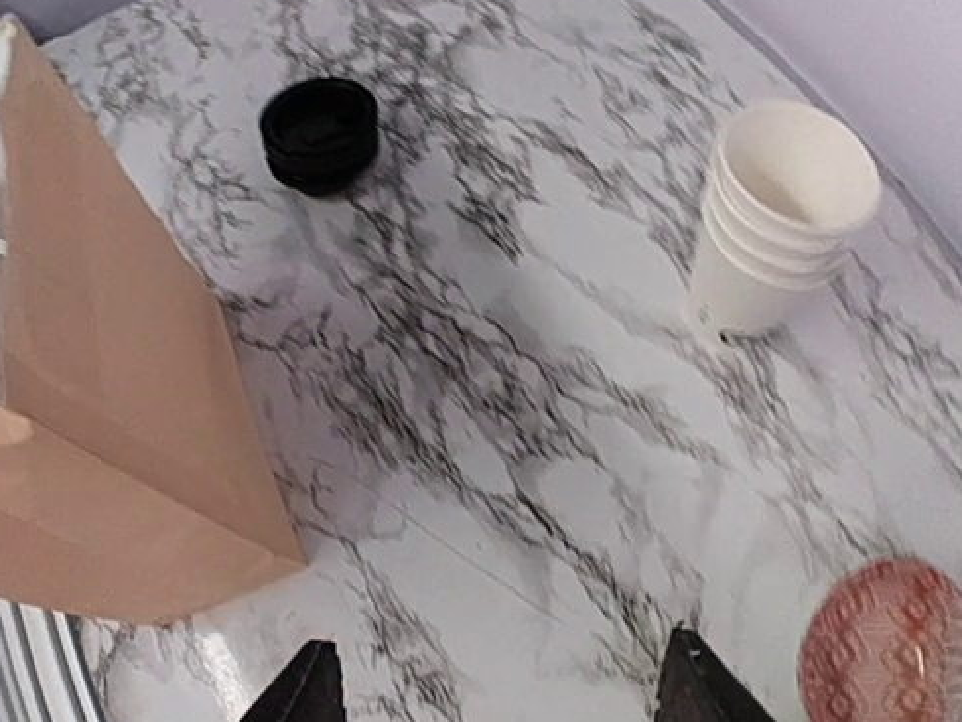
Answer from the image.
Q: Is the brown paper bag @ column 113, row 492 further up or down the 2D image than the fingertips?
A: up
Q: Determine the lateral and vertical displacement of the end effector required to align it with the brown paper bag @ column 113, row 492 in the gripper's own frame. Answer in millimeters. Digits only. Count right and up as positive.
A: [-132, -52]
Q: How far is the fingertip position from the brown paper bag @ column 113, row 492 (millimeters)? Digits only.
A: 172
